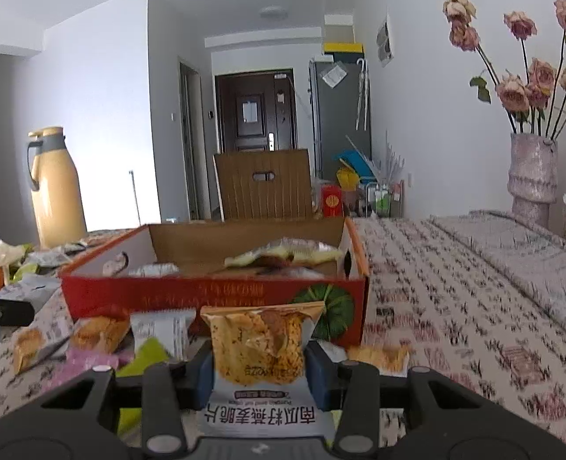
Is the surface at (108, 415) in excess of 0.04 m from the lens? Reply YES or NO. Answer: YES
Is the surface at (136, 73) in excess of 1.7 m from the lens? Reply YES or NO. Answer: YES
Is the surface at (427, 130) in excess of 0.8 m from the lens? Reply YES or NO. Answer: YES
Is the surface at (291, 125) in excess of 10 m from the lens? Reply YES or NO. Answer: NO
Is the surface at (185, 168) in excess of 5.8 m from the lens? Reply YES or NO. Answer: NO
